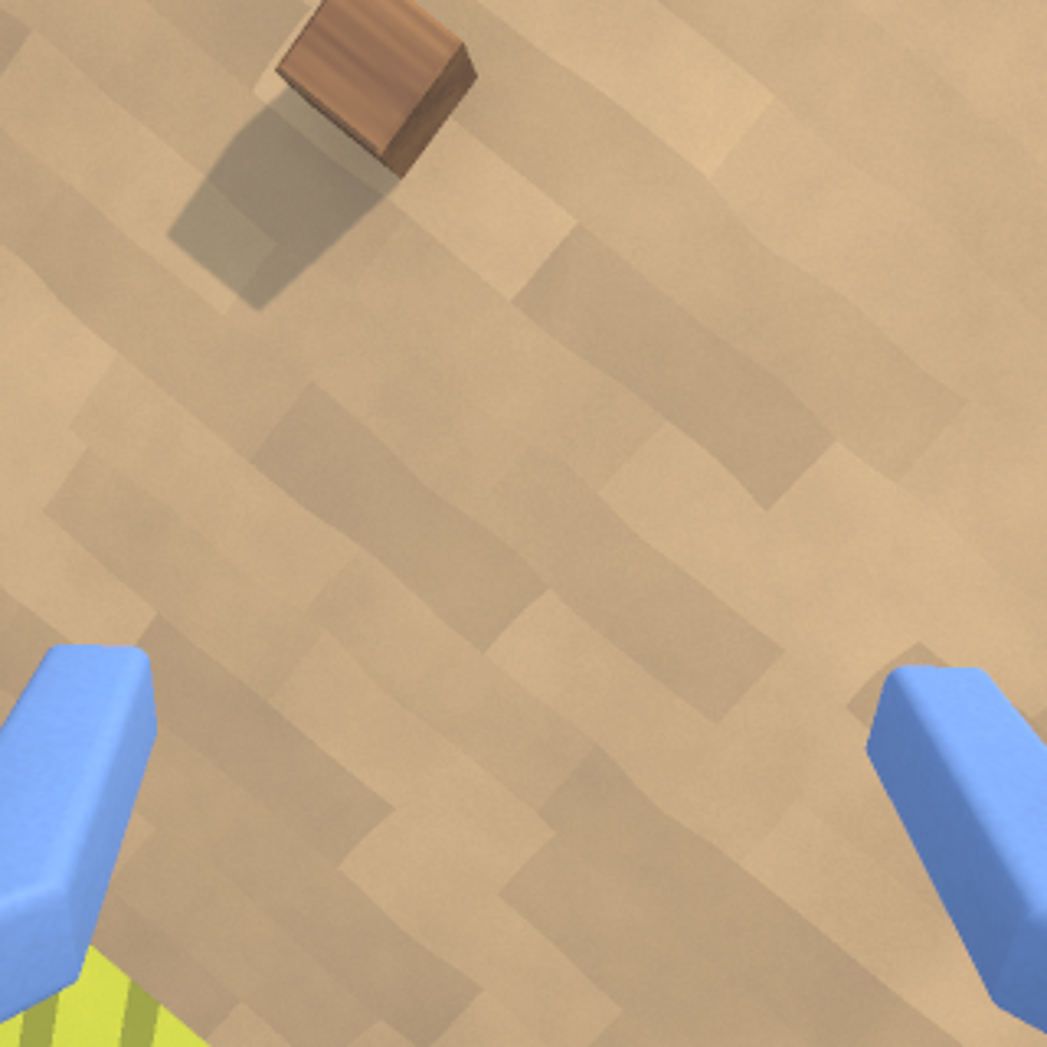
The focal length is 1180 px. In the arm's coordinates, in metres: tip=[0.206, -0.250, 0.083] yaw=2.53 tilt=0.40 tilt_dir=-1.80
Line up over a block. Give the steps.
Block: at (377, 67)
Spot straight below the gripper: (565, 529)
Gap right in the picture ≈ -0.036 m
Gap up in the picture ≈ 0.082 m
Picture right, in the arm's axes = (cos(yaw), sin(yaw)) = (cos(2.53), sin(2.53)) = (-0.819, 0.574)
Picture up, in the arm's axes = (-sin(yaw), cos(yaw)) = (-0.574, -0.819)
Move = gap right * picture right + gap up * picture up = -0.036 * (-0.819, 0.574) + 0.082 * (-0.574, -0.819) = (-0.018, -0.088) m
New position = tip + move = (0.206, -0.250) + (-0.018, -0.088) = (0.188, -0.338) m
Distance to move = sqrt((-0.018)^2 + (-0.088)^2) = 0.090 m
Lined up already (within 0.02 m)? 0.090 >= 0.02, so no
